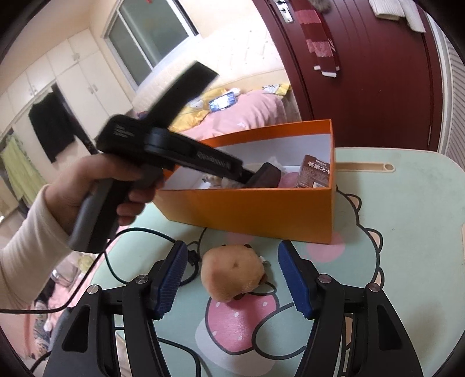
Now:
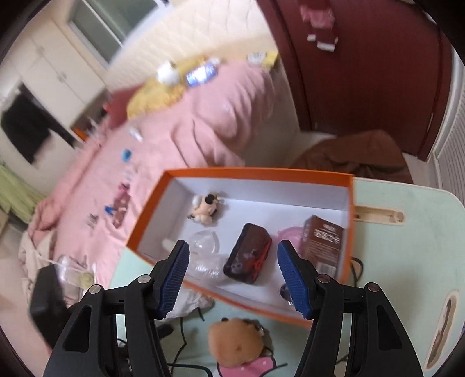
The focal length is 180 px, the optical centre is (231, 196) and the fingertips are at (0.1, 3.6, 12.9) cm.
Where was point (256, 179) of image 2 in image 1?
[259, 139]
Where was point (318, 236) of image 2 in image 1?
[311, 166]
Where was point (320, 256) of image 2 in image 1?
[315, 178]
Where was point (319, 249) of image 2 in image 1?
[313, 173]
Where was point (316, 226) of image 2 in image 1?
[309, 160]
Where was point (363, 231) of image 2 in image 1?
[355, 177]
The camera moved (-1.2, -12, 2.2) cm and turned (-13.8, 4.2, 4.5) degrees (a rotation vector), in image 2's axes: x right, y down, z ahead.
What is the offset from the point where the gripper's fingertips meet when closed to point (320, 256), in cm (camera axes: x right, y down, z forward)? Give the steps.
Same point in image 1: (315, 178)
Lens distortion: too large to triangulate
Depth by eye ≈ 14.4 cm
Right of the camera ≈ 8.1 cm
Down from the camera ≈ 5.4 cm
From the fingertips = (right, down, depth) − fingertips = (8.1, 5.4, 14.4) − (0.1, 3.6, 12.9) = (8.0, 1.8, 1.5) cm
Would closing now pinch that exact spot? no
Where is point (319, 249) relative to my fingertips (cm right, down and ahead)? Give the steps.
Same point in image 1: (313, 173)
Lens distortion: too large to triangulate
Depth by eye ≈ 14.7 cm
Right of the camera ≈ 8.1 cm
Down from the camera ≈ 4.8 cm
From the fingertips = (right, down, depth) − fingertips = (8.1, 4.8, 14.7) − (0.1, 3.6, 12.9) = (8.0, 1.2, 1.8) cm
Would closing now pinch that exact spot? no
